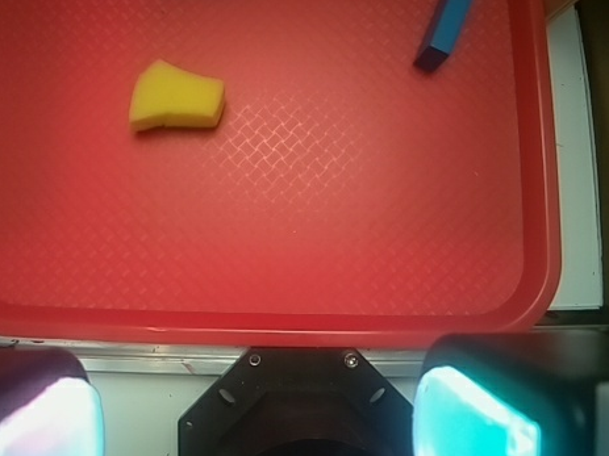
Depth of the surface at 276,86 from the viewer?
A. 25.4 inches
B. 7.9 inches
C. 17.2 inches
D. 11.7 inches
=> D
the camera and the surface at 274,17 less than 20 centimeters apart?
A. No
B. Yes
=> A
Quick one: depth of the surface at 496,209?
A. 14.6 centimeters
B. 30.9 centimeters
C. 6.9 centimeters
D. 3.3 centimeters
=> B
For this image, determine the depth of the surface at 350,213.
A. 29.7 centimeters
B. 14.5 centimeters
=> A
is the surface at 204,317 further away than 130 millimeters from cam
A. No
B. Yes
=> B
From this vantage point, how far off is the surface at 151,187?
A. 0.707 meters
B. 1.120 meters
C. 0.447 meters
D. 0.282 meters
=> D
